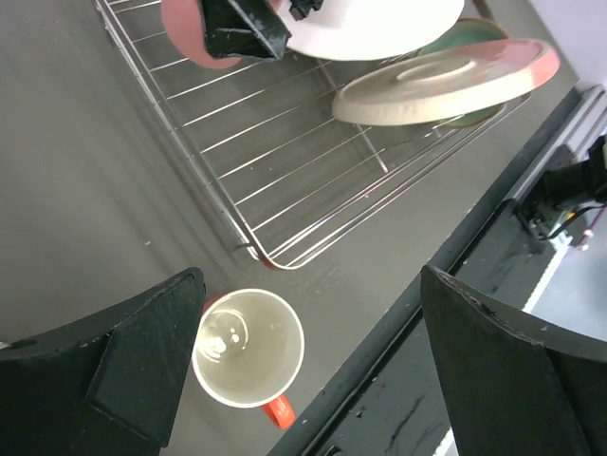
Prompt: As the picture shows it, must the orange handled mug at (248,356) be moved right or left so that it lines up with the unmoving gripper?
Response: Right

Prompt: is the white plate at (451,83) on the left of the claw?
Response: No

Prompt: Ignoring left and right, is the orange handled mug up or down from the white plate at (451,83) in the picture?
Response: Down

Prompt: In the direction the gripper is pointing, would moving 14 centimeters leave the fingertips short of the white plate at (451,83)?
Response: Yes

